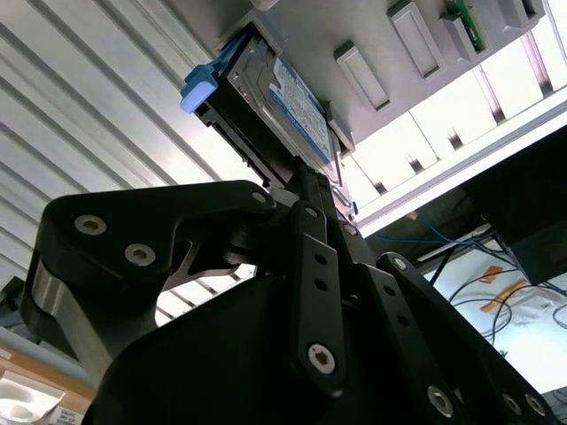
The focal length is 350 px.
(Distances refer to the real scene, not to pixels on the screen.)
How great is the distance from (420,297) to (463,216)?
4.685 ft

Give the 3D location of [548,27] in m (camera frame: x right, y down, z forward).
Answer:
(0.202, -0.139, 0.264)

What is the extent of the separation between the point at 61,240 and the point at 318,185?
9.3cm

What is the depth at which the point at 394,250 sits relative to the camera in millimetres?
1473

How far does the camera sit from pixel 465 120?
1.012 ft

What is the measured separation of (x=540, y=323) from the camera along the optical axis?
1506 millimetres

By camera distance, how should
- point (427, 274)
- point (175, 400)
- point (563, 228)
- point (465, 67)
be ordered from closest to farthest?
point (175, 400) < point (465, 67) < point (563, 228) < point (427, 274)

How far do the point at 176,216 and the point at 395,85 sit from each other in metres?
0.25

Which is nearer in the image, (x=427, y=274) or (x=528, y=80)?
(x=528, y=80)

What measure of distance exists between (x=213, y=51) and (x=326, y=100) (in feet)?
0.33

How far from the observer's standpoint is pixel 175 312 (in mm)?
464

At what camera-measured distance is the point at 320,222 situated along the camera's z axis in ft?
0.37

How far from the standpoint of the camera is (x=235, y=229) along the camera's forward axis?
105 mm

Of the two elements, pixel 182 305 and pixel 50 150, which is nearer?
pixel 50 150

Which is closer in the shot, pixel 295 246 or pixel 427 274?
pixel 295 246

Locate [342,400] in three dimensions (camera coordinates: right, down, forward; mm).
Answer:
(11, 35, 64)

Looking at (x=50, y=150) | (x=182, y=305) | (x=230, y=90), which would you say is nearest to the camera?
(x=230, y=90)

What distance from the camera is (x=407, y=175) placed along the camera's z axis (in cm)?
34.1

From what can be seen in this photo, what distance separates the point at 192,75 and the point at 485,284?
5.051 ft

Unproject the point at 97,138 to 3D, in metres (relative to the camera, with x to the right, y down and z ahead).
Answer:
(-0.173, -0.067, 0.326)

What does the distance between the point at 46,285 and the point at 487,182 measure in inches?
53.70

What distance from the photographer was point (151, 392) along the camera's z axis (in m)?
0.05

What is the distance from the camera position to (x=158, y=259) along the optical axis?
0.08m
